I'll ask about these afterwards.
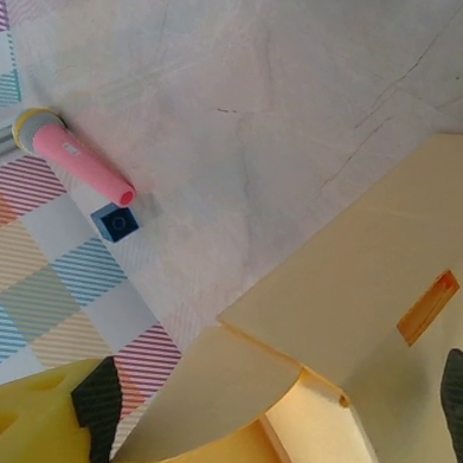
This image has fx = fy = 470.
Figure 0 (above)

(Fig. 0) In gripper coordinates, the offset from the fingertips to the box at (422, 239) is 3.6 cm right, 1.3 cm up and 3.4 cm forward.
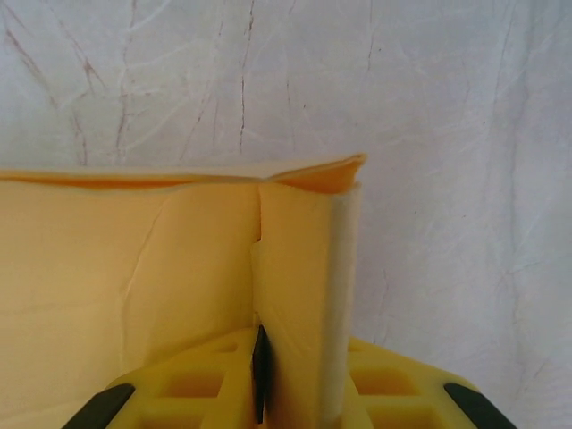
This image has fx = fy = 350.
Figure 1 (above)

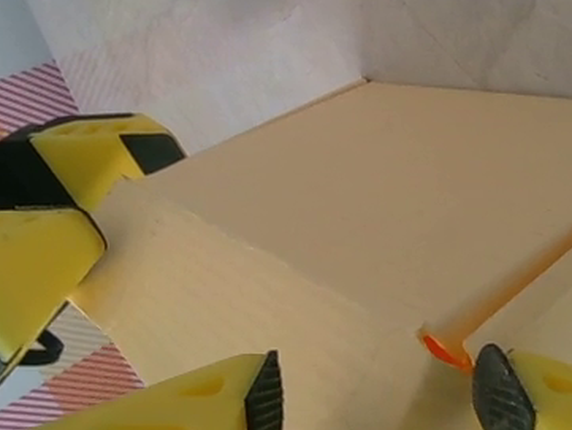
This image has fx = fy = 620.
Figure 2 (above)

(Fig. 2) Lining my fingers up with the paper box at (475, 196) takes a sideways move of 2.1 cm right.
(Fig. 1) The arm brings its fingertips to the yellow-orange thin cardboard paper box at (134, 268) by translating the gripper 3.4 cm left, 2.8 cm up and 0.4 cm back.
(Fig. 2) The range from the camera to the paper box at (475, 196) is 14.0 cm.
